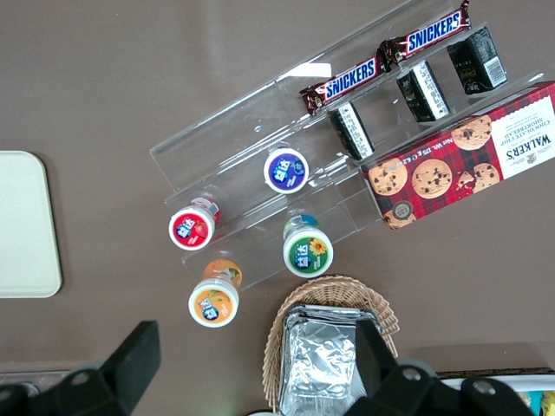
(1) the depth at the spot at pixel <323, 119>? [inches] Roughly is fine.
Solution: 22 in
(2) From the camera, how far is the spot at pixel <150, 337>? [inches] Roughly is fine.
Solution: 5 in
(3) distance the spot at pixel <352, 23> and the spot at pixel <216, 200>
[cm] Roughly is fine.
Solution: 35 cm
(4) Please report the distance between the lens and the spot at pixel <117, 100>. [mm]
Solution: 554 mm
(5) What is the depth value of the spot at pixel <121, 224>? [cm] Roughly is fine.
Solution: 60 cm
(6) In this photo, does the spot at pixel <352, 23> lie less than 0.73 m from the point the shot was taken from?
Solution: Yes
